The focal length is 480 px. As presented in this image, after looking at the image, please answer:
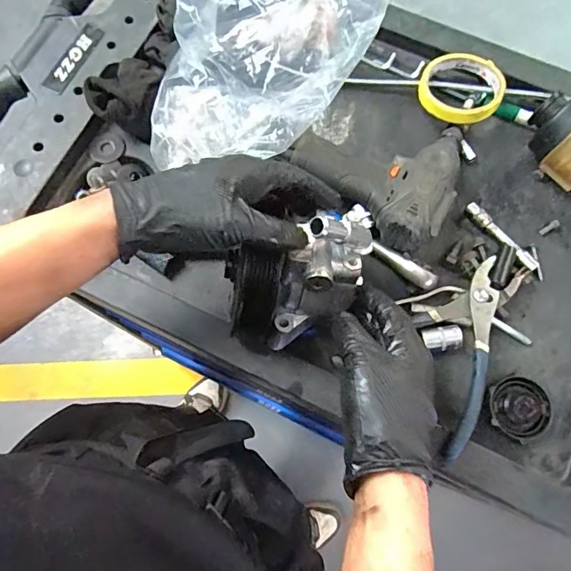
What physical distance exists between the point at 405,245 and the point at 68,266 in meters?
0.30

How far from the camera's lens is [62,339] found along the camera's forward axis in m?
1.43

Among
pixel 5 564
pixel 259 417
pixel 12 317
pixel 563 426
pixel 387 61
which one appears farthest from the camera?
pixel 259 417

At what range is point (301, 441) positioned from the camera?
4.018 feet

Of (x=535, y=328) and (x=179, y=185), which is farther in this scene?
(x=535, y=328)

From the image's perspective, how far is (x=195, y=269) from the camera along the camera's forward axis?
0.50 m

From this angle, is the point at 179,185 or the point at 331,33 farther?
the point at 331,33

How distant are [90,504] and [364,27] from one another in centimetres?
49.1

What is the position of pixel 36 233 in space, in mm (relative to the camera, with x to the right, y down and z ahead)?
(-168, -35, 321)

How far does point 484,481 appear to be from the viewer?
424 mm

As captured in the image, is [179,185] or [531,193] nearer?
[179,185]

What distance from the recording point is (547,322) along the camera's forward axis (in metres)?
0.48

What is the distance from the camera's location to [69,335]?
1438 millimetres

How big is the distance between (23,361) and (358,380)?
136.7 cm

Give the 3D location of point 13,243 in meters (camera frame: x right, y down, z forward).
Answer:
(-0.181, -0.028, 0.317)

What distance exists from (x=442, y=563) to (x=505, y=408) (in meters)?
1.06

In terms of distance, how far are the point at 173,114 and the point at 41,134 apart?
0.551 feet

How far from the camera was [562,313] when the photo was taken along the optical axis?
489mm

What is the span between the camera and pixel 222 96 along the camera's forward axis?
18.43 inches

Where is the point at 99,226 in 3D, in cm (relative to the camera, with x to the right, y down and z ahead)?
(-12.8, -4.1, 32.8)

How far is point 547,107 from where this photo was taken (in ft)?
1.59

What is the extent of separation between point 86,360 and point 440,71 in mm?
1238

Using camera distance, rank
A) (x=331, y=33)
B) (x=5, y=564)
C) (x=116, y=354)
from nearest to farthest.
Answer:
(x=5, y=564), (x=331, y=33), (x=116, y=354)
